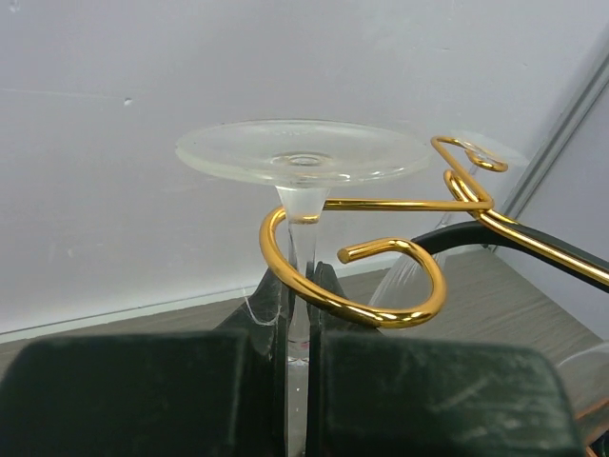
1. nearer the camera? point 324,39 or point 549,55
point 324,39
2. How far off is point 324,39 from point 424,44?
roughly 13.5 centimetres
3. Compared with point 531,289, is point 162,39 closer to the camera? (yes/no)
yes
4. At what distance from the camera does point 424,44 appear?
roughly 41.9 centimetres
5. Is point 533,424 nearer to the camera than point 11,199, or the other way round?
point 533,424
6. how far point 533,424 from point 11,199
roughly 38.2 centimetres
